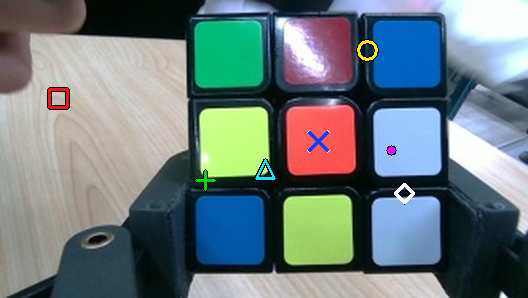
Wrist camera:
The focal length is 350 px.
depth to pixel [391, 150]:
0.074 m
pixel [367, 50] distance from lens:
0.074 m
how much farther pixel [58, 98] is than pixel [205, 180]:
0.216 m
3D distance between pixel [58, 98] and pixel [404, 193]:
0.301 m
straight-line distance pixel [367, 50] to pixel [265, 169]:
0.034 m
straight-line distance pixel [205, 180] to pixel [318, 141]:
0.026 m
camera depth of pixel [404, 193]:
0.075 m
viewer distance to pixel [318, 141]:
0.074 m
